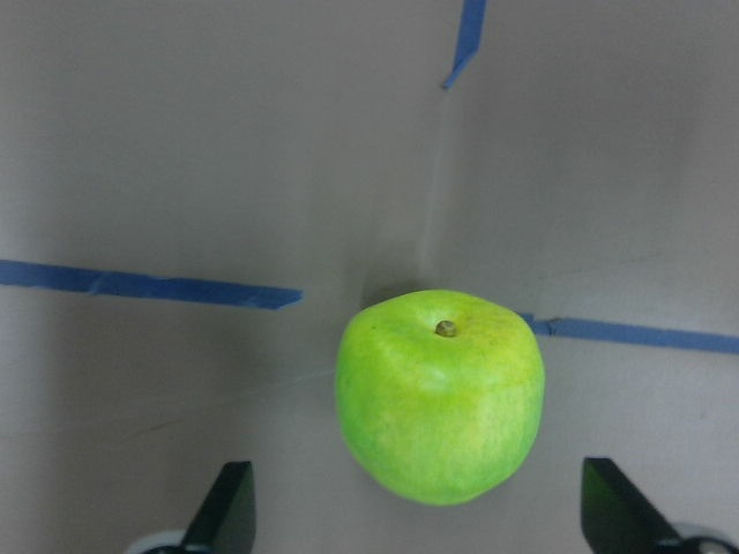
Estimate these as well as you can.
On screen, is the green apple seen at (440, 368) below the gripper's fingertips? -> No.
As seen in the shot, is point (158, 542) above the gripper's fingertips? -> No.
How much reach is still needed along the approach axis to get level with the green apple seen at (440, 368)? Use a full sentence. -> Along where the gripper points, the separation between its tips and the green apple seen at (440, 368) is 20 millimetres.
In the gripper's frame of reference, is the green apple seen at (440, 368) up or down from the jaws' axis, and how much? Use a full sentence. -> The TCP, moving up or down in the tool frame to center on the green apple seen at (440, 368), needs to go 26 millimetres up.
